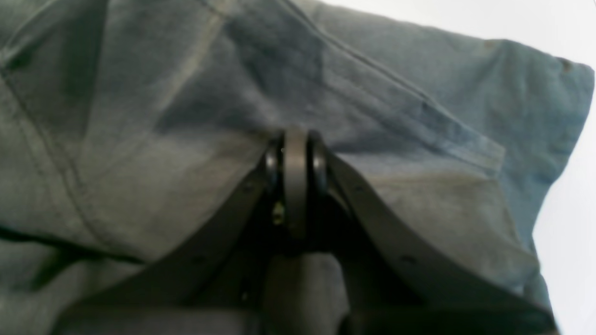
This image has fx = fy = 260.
What's the camera's distance to the surface at column 402, row 188? (Unit: metres) Round it. Leave out the unit.
0.13

Of the two, the surface at column 218, row 247 and the surface at column 208, row 189, which one is farther back?
surface at column 208, row 189

Where in the image do you see a grey cloth, and how far from the camera (in metres)?
column 136, row 114, 0.11m

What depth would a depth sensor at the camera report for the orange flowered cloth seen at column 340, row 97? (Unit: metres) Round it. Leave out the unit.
Not in view.

